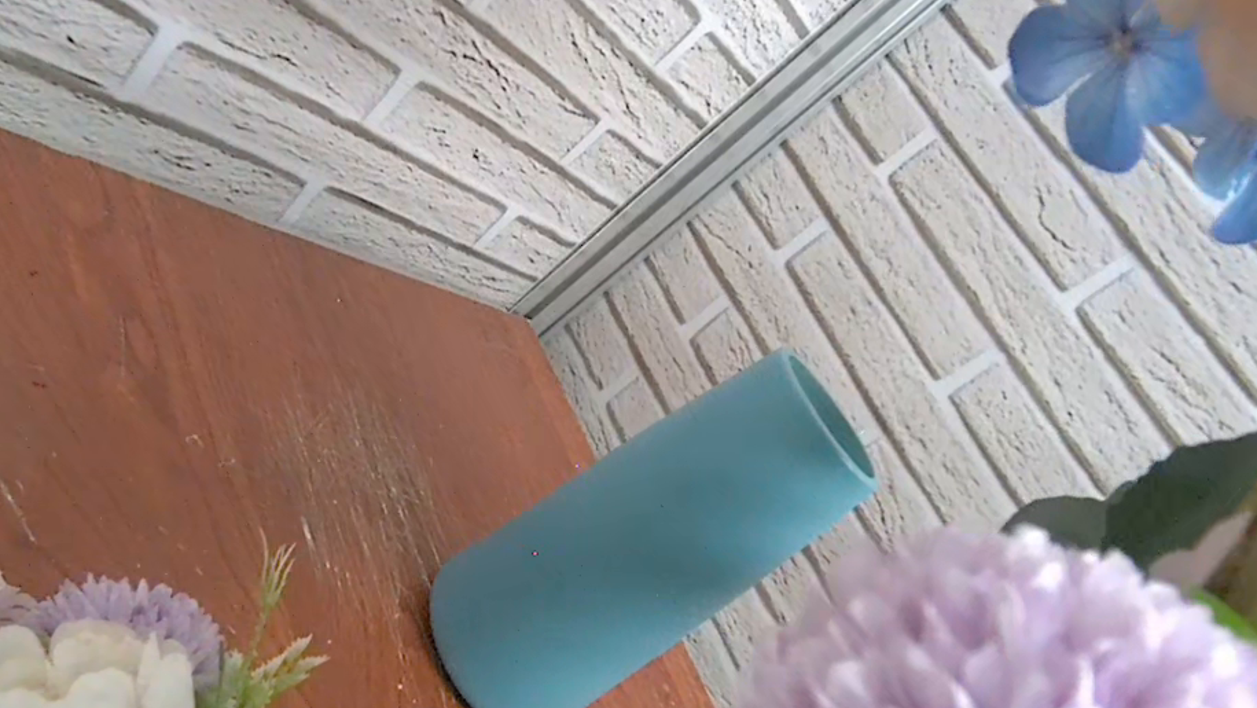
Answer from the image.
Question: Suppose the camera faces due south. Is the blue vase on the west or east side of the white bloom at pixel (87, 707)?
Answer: west

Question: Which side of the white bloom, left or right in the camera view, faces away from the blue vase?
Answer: left

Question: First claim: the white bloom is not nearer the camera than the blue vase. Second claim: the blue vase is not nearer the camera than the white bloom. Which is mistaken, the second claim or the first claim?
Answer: the first claim

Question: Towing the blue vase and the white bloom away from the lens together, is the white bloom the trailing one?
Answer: yes

